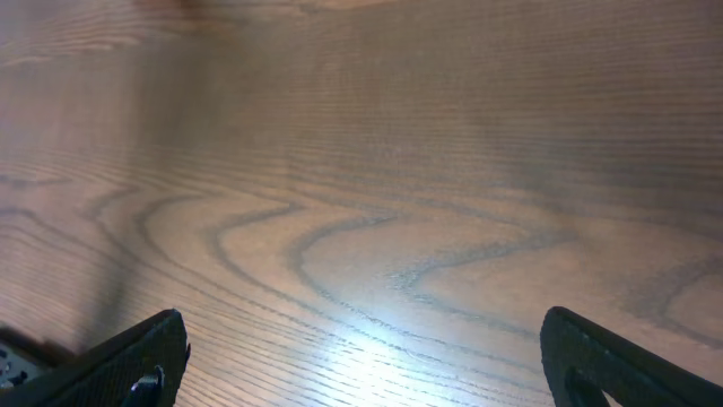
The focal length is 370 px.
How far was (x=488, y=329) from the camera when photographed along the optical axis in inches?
9.04

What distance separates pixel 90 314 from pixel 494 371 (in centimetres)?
42.0

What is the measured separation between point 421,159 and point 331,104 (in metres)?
0.096

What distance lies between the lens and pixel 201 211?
354 mm

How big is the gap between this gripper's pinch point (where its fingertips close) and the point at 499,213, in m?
0.173

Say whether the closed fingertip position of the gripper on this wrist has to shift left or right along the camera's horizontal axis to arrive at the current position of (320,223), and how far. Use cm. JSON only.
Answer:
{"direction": "left", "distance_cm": 3.0}

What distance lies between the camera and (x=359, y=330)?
26.6 cm

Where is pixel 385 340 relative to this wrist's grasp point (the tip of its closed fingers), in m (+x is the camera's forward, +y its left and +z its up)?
(0.162, -0.019, -0.062)

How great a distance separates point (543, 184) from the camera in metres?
0.229

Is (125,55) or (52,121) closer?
(125,55)

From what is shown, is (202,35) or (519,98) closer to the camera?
(519,98)

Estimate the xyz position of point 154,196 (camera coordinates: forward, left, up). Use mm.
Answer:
(389, 217, 6)

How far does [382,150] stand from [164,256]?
248 mm

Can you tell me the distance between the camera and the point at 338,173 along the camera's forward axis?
0.970 ft

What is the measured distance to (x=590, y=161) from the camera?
22.1cm

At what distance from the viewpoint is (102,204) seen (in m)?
0.426

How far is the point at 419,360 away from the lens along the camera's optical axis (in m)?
0.245

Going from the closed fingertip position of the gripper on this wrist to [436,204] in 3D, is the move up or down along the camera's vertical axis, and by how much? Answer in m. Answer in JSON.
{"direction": "up", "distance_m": 0.033}

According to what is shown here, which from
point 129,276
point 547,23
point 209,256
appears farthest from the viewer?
point 129,276

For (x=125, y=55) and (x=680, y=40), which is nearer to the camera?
(x=680, y=40)

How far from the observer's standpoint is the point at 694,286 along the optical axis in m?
0.191

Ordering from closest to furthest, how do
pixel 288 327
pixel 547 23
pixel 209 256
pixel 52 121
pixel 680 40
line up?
1. pixel 680 40
2. pixel 547 23
3. pixel 288 327
4. pixel 209 256
5. pixel 52 121

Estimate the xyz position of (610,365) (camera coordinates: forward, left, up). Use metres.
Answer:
(0.070, -0.048, -0.031)

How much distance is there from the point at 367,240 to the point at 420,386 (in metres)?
0.105

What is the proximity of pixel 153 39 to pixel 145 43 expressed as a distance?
15mm

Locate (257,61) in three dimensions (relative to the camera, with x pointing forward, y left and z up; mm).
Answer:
(356, 99, 137)

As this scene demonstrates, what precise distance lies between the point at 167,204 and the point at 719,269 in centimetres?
42.8
